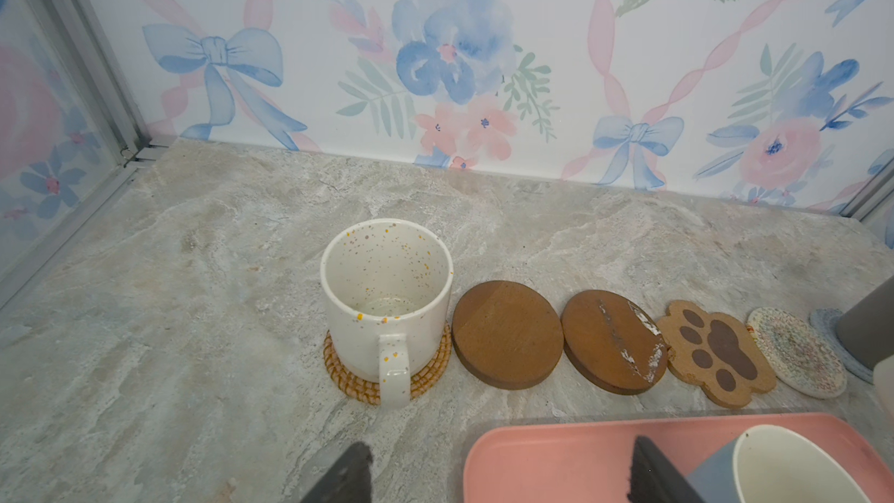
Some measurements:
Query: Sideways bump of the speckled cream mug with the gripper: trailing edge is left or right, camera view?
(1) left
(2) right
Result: (2) right
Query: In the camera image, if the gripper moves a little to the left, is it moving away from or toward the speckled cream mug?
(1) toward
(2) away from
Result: (1) toward
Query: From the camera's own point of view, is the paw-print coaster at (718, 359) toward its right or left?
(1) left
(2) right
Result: (2) right
